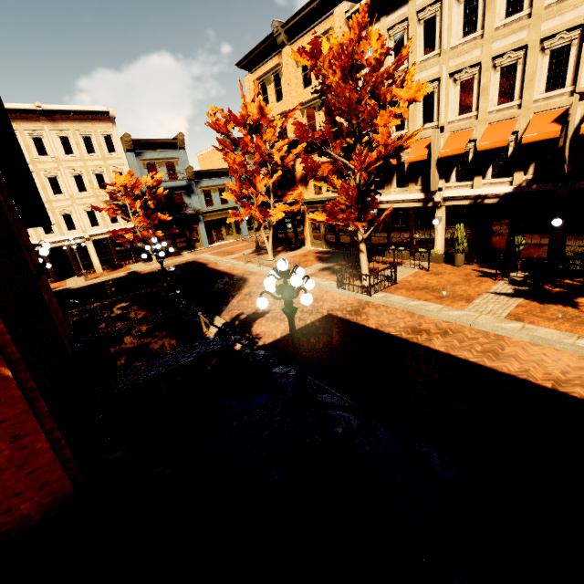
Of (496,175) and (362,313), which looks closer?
(362,313)

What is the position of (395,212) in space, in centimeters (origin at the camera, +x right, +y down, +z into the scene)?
(640, -493, 1805)

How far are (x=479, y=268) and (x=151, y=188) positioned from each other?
89.6ft

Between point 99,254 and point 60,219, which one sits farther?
point 99,254

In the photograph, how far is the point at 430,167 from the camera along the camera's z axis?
15.7m

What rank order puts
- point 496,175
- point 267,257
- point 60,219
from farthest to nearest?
point 60,219 > point 267,257 > point 496,175

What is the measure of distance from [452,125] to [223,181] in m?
24.5

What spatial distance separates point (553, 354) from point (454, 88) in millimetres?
12668

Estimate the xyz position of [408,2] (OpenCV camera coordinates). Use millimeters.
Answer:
(5566, -13860, 13969)

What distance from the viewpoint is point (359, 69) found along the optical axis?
32.9 feet

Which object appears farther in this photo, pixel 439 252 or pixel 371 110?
pixel 439 252

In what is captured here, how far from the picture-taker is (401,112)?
10.9 metres

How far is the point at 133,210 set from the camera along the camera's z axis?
2627 centimetres

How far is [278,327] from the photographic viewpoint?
1175 centimetres

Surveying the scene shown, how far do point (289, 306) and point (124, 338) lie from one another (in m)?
9.70

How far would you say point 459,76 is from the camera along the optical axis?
43.8 feet

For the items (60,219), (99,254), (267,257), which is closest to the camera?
(267,257)

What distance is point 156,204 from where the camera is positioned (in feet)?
95.3

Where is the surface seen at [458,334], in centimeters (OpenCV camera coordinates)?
(540, 137, 946)

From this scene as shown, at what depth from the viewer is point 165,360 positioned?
10.2 m

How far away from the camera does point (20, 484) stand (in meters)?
5.21

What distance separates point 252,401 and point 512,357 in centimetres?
719

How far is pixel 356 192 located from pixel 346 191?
43cm
